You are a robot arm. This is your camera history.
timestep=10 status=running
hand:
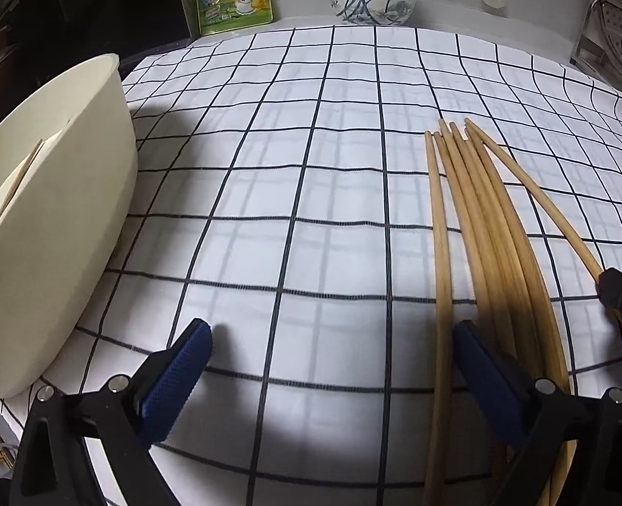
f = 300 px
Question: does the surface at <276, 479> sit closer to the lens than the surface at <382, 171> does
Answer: yes

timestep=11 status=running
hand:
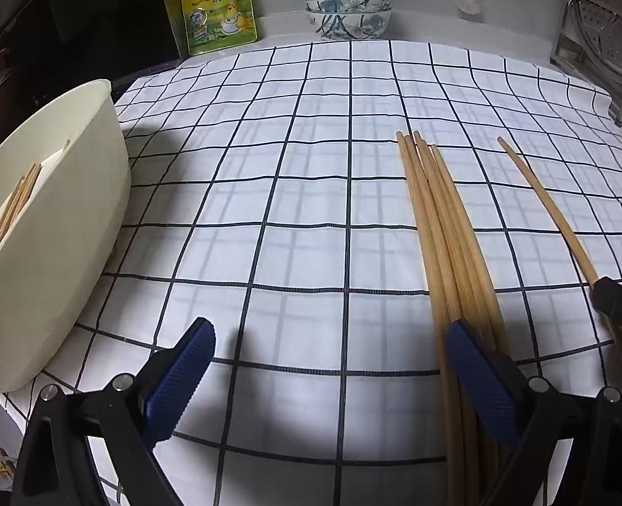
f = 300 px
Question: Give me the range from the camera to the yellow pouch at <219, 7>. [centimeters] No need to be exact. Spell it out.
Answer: thirty-five centimetres

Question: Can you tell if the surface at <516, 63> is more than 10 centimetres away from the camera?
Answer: yes

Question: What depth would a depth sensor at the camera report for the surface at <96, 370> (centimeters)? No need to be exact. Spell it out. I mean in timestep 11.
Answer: twelve centimetres

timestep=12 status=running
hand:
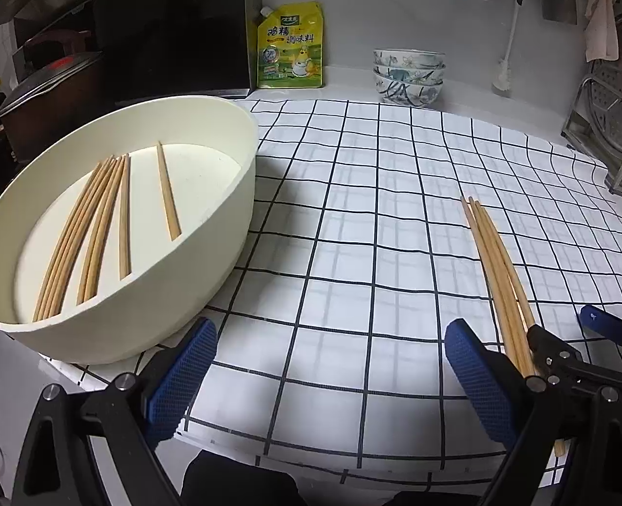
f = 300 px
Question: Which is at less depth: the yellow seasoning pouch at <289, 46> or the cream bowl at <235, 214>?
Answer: the cream bowl

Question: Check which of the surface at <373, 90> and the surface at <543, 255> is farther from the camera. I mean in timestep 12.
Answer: the surface at <373, 90>

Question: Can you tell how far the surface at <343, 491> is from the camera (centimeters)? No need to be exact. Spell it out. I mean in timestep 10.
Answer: eight centimetres

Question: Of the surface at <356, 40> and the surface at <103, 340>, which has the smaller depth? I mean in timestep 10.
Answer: the surface at <103, 340>

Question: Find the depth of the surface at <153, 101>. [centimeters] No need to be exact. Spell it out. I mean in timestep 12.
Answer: twenty-seven centimetres

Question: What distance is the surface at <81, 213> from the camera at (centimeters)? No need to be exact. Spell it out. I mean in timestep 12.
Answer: twenty-two centimetres

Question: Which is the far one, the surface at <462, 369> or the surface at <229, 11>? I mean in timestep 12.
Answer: the surface at <229, 11>

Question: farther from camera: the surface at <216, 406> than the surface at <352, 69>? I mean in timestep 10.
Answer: no

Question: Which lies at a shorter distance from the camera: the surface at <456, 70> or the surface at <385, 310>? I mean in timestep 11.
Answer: the surface at <385, 310>

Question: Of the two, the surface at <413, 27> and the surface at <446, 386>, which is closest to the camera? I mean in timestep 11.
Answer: the surface at <446, 386>

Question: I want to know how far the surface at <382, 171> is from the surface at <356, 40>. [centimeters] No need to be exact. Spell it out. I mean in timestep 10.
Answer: twenty centimetres

